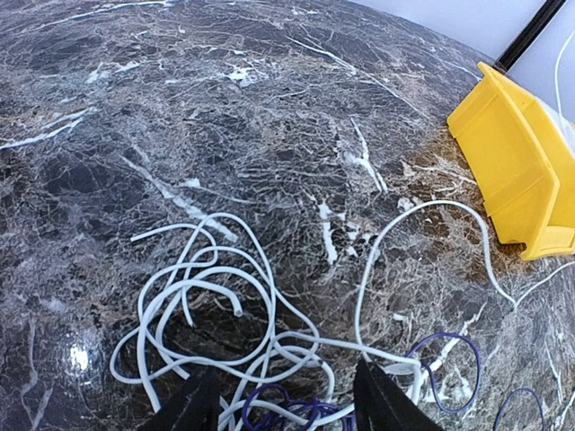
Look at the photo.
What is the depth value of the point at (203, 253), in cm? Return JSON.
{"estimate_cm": 15.2}
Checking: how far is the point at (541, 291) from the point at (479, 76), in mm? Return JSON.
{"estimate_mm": 393}
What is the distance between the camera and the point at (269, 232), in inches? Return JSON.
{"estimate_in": 6.6}
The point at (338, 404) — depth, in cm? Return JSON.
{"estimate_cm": 13.2}
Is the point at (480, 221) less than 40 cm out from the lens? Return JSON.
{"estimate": true}
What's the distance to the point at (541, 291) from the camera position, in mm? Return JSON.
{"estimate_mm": 216}
